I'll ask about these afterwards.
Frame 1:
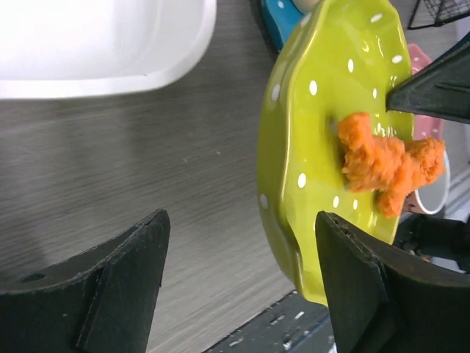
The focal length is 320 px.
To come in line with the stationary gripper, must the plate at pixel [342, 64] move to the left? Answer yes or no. yes
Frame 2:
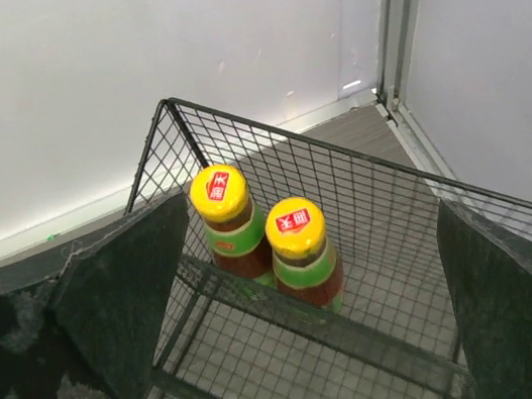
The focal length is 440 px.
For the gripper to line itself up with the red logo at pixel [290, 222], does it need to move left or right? left
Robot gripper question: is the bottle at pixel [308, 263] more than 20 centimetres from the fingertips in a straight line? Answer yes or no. no
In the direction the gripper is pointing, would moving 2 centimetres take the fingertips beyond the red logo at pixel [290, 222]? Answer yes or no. no
